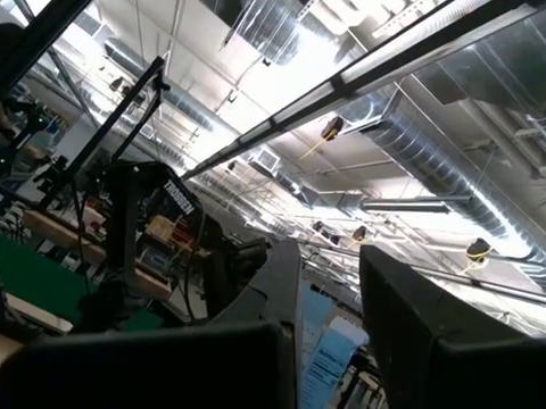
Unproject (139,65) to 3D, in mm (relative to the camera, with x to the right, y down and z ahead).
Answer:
(-1829, -1921, 5224)

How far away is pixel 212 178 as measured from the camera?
5.610 meters

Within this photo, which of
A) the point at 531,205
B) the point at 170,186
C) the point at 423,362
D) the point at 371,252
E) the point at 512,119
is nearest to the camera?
the point at 423,362

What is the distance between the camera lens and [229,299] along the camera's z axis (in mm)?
657

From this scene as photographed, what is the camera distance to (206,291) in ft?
2.230

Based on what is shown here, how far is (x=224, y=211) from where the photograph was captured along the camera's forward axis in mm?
5609

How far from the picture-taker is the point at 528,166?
2.989 m

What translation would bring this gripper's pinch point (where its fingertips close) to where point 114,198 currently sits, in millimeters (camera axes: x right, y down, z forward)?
(-339, -31, 668)

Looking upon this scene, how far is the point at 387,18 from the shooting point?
8.238 ft

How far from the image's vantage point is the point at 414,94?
304.8 cm

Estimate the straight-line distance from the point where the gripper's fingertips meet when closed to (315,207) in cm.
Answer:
567.5

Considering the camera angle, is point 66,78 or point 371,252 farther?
point 66,78

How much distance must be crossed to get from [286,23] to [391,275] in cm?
322.6

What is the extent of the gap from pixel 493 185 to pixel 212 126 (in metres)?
3.718

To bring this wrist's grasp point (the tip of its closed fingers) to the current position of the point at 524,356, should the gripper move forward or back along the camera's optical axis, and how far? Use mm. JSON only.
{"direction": "back", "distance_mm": 65}

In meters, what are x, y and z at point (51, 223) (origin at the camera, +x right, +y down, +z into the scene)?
(-1.049, 0.090, 1.833)

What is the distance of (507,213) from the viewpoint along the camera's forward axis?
3.315 metres

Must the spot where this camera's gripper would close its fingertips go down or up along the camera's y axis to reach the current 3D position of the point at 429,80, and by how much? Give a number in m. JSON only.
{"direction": "up", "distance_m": 0.853}

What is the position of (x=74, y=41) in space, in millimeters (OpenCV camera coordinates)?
(-2609, -2158, 5057)

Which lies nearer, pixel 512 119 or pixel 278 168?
pixel 512 119

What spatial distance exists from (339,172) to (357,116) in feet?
7.093

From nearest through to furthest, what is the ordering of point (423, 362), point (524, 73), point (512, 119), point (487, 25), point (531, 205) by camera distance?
1. point (423, 362)
2. point (487, 25)
3. point (524, 73)
4. point (512, 119)
5. point (531, 205)

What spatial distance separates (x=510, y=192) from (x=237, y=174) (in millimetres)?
3638

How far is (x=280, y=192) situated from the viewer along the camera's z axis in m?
5.761

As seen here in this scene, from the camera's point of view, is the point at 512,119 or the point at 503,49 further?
the point at 512,119

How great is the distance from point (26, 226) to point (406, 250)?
472.3 centimetres

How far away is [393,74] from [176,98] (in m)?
3.824
